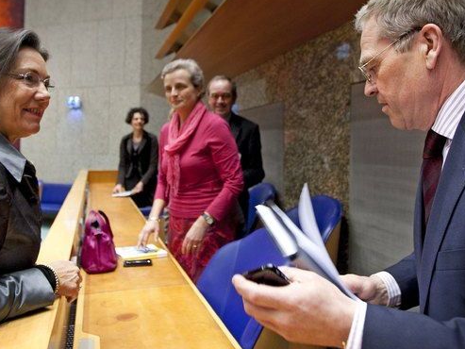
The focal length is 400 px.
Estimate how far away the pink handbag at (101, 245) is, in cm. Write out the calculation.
Opposite edges: (97, 209), (97, 274)
Actual span across the view ≈ 29.7 cm
Span in the image = 274 - 209 = 65 px
Distance from the camera = focal length · actual span / span in the image = 400 · 29.7 / 65 = 182.8 cm
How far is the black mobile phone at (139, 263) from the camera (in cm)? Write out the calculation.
Opposite edges: (122, 263), (152, 262)
Actual span across the view ≈ 14.4 cm
Span in the image = √((152 - 122)² + (263 - 262)²) = 30 px
Distance from the camera = focal length · actual span / span in the image = 400 · 14.4 / 30 = 192.0 cm
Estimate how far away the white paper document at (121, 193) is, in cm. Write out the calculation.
Opposite edges: (111, 195), (134, 193)
Actual span across the view ≈ 25.6 cm
Span in the image = √((134 - 111)² + (195 - 193)²) = 23 px
Distance from the camera = focal length · actual span / span in the image = 400 · 25.6 / 23 = 445.2 cm
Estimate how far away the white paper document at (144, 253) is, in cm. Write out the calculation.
Opposite edges: (116, 253), (166, 250)
Actual span across the view ≈ 26.6 cm
Span in the image = √((166 - 116)² + (253 - 250)²) = 50 px
Distance from the camera = focal length · actual span / span in the image = 400 · 26.6 / 50 = 212.8 cm
